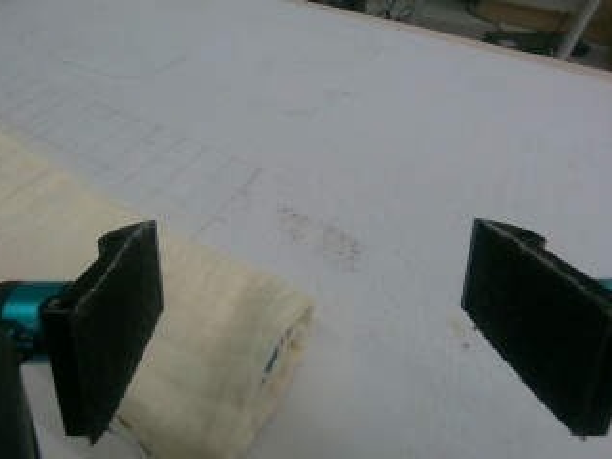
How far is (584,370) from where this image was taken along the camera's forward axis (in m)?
0.07

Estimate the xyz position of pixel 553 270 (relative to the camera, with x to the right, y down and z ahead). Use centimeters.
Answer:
(4.3, 0.7, 7.7)

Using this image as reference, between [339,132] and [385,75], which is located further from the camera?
[385,75]

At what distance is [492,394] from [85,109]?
11.23 inches

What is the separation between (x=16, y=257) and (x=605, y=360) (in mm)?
187

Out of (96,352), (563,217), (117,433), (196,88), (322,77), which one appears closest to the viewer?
(96,352)

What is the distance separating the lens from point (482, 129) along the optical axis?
296 mm

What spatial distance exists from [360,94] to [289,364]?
0.23 metres

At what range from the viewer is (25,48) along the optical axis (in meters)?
0.33

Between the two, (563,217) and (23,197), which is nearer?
(23,197)

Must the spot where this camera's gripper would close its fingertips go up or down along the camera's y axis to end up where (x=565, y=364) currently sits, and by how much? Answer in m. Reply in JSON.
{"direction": "down", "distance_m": 0.017}

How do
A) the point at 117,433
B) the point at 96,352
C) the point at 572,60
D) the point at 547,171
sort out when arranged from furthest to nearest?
the point at 572,60 → the point at 547,171 → the point at 117,433 → the point at 96,352

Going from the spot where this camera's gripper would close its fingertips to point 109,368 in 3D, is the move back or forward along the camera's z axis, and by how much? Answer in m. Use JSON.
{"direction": "back", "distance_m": 0.041}

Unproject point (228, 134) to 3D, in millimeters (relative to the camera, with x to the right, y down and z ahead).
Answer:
(-50, -61, 264)

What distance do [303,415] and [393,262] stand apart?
0.281 feet

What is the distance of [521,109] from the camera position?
320 millimetres

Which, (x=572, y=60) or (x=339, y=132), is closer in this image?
(x=339, y=132)

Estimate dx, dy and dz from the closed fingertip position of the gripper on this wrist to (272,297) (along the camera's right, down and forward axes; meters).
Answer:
(-0.012, 0.019, 0.044)

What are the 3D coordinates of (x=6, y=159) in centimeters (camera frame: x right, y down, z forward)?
(-15.6, -3.6, 20.2)

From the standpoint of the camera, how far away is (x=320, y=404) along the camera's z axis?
0.503 feet

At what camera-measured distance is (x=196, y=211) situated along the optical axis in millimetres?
215

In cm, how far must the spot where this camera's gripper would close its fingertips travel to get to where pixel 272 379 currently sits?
5.3

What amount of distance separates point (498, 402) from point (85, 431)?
0.489 ft

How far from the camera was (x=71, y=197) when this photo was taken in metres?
0.19

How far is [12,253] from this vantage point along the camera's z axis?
0.16 meters

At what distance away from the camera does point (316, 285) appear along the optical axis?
0.19 meters

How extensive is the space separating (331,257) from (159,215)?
0.09 metres
